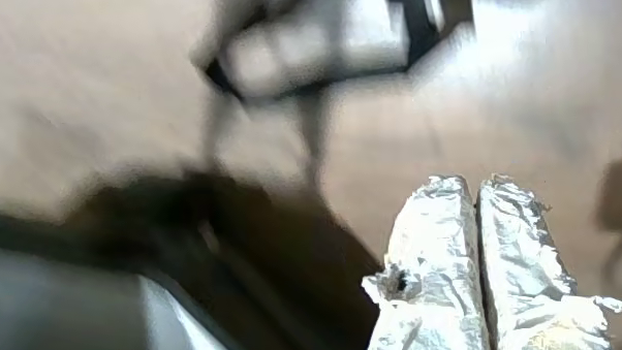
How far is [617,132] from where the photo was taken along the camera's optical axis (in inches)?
20.36

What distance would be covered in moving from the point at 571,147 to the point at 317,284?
271 mm

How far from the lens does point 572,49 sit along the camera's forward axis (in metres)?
0.52

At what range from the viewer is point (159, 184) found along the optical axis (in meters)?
0.68

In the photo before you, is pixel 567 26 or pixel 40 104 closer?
pixel 567 26

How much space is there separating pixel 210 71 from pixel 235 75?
0.079ft

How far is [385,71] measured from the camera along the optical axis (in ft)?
1.89

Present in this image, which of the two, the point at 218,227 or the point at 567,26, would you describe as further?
the point at 218,227

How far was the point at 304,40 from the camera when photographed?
0.60m

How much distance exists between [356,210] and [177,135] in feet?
0.61

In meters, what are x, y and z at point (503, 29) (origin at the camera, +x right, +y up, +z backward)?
(0.156, 0.118, -0.535)

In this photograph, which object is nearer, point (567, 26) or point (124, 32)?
point (567, 26)

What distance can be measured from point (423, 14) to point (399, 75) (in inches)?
2.11

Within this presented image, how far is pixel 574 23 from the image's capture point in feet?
1.69

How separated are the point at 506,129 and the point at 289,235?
0.23 m

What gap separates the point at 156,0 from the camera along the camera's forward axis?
63.9 cm

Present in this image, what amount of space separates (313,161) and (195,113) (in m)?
0.12

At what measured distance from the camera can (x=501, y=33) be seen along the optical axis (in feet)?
1.76

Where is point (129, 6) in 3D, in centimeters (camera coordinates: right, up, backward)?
(-15.9, 15.0, -65.0)

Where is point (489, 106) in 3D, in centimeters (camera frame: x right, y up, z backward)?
(15.0, 5.8, -55.2)

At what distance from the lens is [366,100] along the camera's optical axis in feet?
1.93
